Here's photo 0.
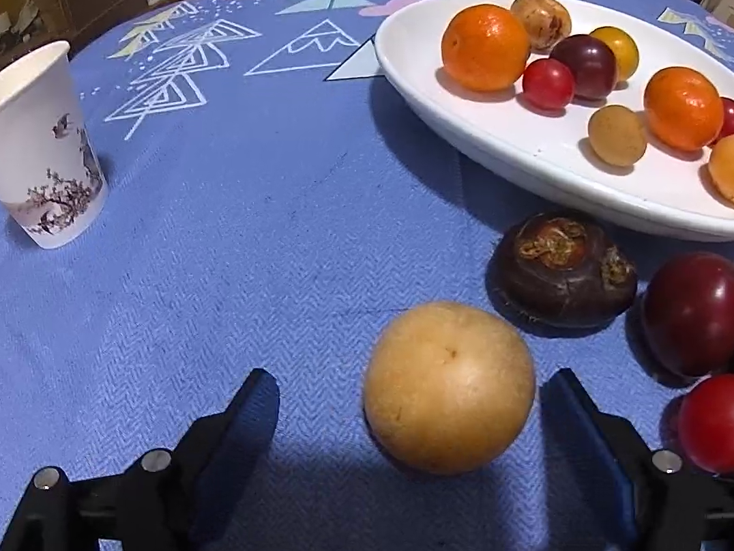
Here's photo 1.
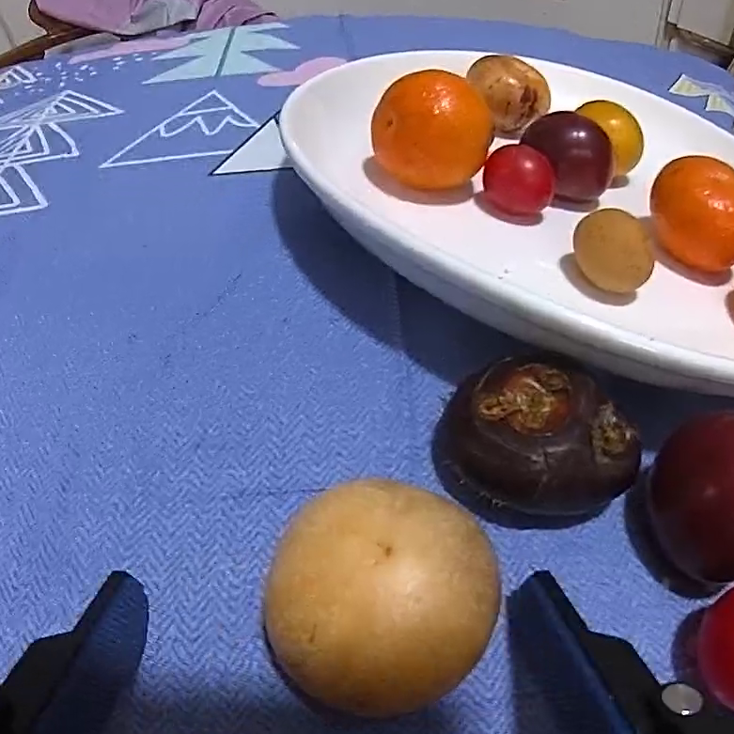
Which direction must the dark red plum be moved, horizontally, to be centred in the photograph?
left
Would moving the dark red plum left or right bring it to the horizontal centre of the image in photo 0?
left
